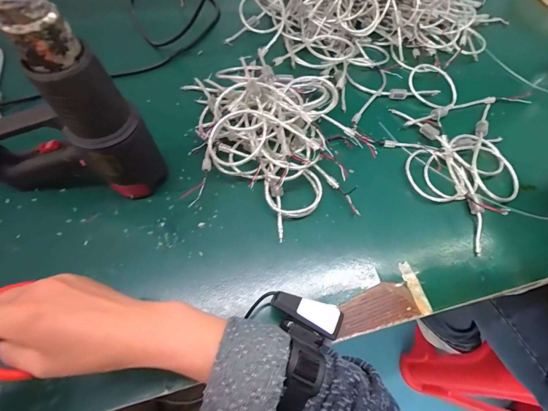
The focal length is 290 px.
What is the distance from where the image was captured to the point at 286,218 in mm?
373

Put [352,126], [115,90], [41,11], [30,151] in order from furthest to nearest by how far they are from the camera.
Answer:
[352,126] → [30,151] → [115,90] → [41,11]

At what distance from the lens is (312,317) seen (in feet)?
0.935

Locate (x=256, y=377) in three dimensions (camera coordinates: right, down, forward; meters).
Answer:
(-0.013, 0.129, 0.224)

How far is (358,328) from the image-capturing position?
323mm

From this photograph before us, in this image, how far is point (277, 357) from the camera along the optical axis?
23.4 centimetres

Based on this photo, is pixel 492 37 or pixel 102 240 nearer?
pixel 102 240

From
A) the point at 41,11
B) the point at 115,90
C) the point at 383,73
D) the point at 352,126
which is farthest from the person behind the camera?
the point at 383,73

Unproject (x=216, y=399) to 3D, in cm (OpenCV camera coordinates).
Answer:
(-4.1, 14.2, 22.1)

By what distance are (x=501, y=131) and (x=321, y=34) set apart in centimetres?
45.1

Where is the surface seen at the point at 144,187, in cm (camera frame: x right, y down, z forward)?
(-15.9, -2.3, 36.6)

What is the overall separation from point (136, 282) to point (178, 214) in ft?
0.291

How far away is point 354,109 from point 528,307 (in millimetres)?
455

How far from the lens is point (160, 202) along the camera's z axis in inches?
14.70

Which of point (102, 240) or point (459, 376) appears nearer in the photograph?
point (102, 240)

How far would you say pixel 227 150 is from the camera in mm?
398

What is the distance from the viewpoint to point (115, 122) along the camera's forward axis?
282 millimetres

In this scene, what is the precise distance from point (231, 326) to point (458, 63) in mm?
597

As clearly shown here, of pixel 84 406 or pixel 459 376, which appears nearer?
pixel 84 406

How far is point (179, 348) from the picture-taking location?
9.00 inches

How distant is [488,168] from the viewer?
418 millimetres

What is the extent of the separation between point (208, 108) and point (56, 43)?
0.227m

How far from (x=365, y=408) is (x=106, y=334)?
206mm
